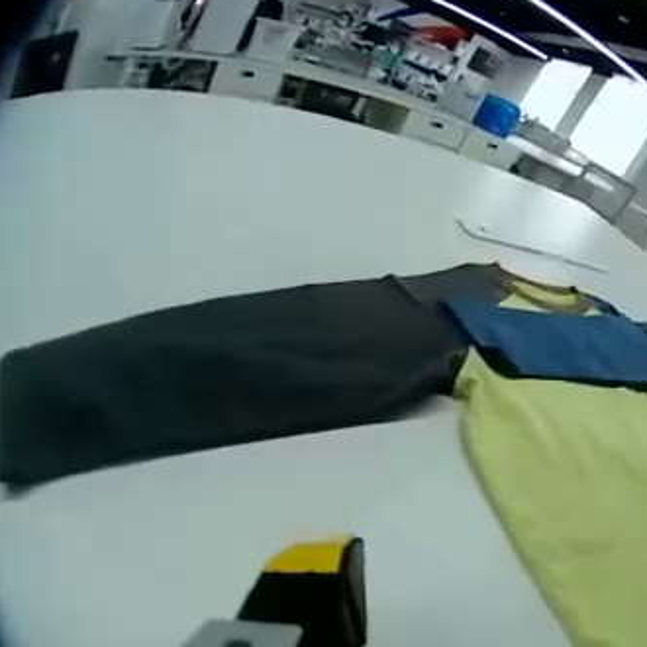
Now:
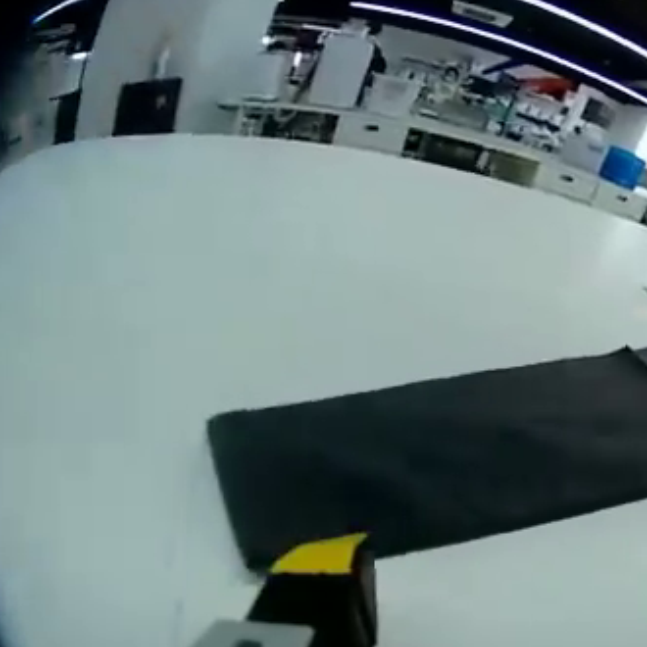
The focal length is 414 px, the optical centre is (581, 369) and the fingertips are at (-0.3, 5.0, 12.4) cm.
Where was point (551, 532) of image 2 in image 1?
[231, 457]
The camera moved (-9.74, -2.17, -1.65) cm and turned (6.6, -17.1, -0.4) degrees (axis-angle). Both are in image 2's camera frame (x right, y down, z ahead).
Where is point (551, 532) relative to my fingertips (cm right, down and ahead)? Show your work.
Same point in image 1: (231, 457)
Lens distortion: too large to triangulate
Depth by eye ≈ 18.5 cm
Right of the camera ≈ -1.4 cm
Down from the camera ≈ 7.7 cm
From the fingertips = (right, down, depth) - fingertips = (-1.4, 7.7, 18.5) - (-0.3, 5.0, 12.4) = (-1.1, 2.7, 6.1) cm
If I closed now, would that point be between the fingertips? no
